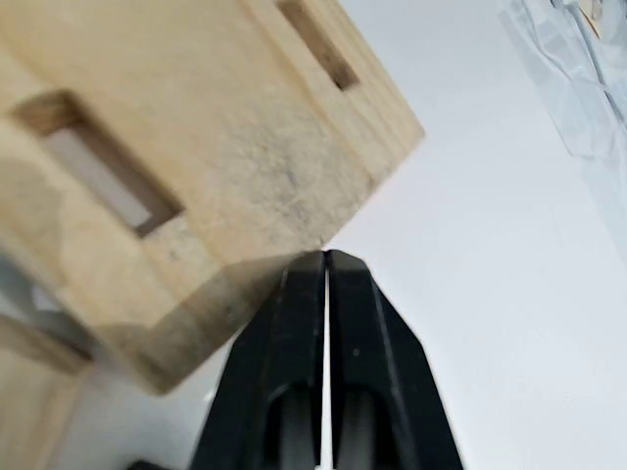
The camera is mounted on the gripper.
Query: I need to know: is the surface at (142, 420) over 4.4 cm from the camera?
Result: Yes
Query: depth from camera for the surface at (33, 295)
I need it in centimeters. A rough figure will do. Number only.
Result: 7
Query: Is the camera closer to the surface at (155, 393) than to the surface at (289, 179)?
Result: Yes
Query: am i right that the surface at (28, 383) is further from camera than the surface at (296, 48)
Result: No
Query: Now find how far the surface at (155, 393) is from the surface at (33, 295). I need it in centimeters. A rough figure will do. Number only.
Result: 4
Query: Estimate the camera's range to the surface at (526, 28). I need it in centimeters. A rough figure will do. Number only.
Result: 31
